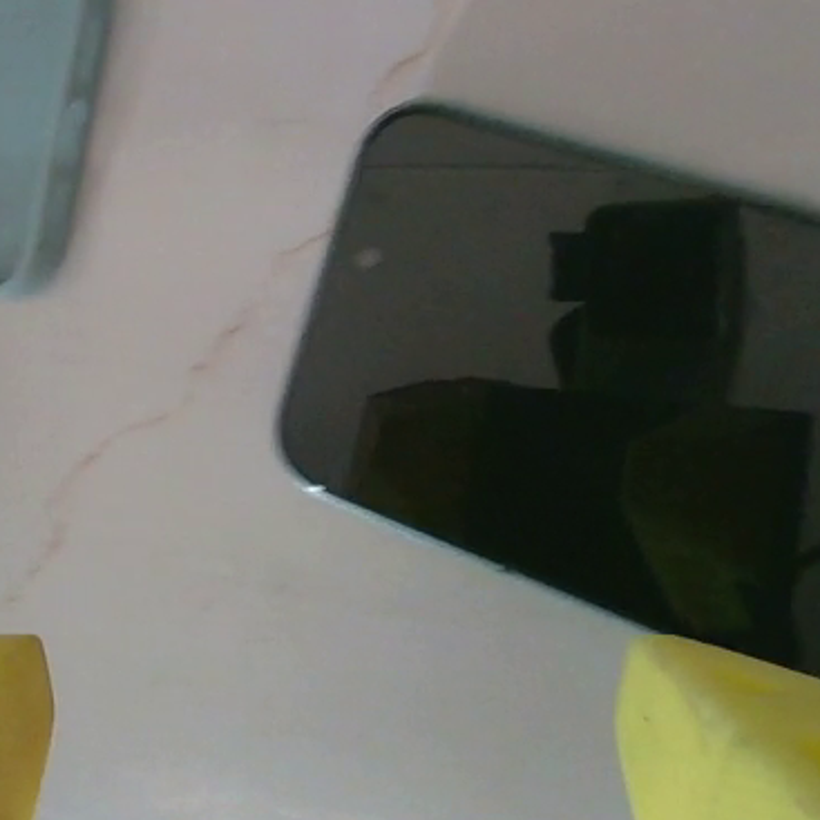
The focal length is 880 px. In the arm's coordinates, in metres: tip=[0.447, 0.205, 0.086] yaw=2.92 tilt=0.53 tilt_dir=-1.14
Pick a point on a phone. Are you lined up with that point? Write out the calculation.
Phone: at (662, 436)
Going straight down, the gripper lands at: (449, 544)
Offset right in the picture ~ 0.033 m
Offset up in the picture ~ 0.021 m
Picture right, in the arm's axes = (cos(yaw), sin(yaw)) = (cos(2.92), sin(2.92)) = (-0.976, 0.220)
Picture up, in the arm's axes = (-sin(yaw), cos(yaw)) = (-0.220, -0.976)
Move = offset right * picture right + offset up * picture up = 0.033 * (-0.976, 0.220) + 0.021 * (-0.220, -0.976) = (-0.037, -0.013) m
New position = tip + move = (0.447, 0.205) + (-0.037, -0.013) = (0.410, 0.192) m
Length of the move = sqrt((-0.037)**2 + (-0.013)**2) = 0.039 m
Lined up (within 0.02 m)? 0.039 >= 0.02, so no
